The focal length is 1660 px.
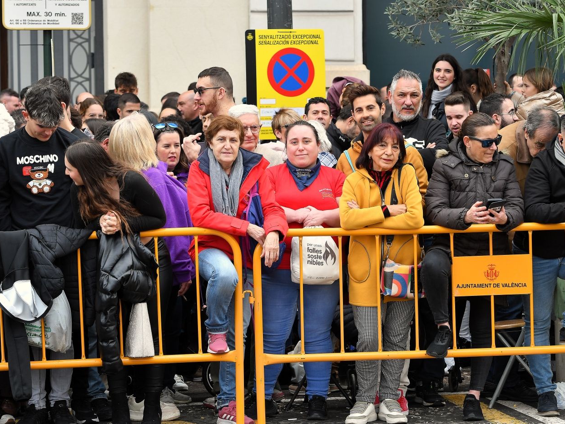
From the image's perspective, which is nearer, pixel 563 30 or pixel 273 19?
pixel 563 30

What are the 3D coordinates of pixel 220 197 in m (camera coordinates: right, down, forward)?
(-0.41, -0.09, 11.13)

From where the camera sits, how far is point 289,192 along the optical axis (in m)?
11.7

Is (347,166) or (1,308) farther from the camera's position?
(347,166)

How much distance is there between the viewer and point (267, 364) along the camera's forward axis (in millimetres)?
11061

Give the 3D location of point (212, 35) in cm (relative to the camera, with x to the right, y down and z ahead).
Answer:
(-98, -248, 2333)

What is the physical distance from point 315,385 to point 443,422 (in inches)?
36.6

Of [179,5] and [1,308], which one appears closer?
[1,308]

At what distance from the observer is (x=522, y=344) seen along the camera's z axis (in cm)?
1207

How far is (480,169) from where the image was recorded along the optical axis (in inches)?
453

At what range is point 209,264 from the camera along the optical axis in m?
10.8

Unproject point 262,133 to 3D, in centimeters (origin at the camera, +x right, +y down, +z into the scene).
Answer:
(-21, -79, 1681)

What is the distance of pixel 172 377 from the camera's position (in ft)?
40.0

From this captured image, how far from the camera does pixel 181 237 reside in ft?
38.2

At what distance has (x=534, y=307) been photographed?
1176cm

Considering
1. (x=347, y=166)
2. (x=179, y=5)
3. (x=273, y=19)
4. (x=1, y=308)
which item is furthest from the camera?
(x=179, y=5)

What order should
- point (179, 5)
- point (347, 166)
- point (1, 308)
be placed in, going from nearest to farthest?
point (1, 308), point (347, 166), point (179, 5)

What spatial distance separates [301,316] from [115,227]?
146cm

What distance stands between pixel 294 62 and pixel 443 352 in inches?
242

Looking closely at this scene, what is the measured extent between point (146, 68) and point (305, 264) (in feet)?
42.4

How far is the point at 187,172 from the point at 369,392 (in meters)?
2.66

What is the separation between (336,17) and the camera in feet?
75.9

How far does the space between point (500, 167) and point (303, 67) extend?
213 inches
